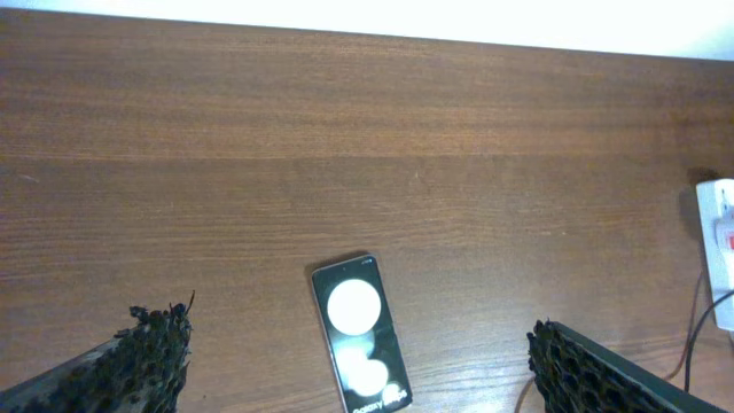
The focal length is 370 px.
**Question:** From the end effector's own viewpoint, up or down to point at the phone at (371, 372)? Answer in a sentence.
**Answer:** For the fingers to point right at the phone, the wrist-cam view says move down.

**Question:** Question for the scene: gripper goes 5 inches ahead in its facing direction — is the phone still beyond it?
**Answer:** Yes.

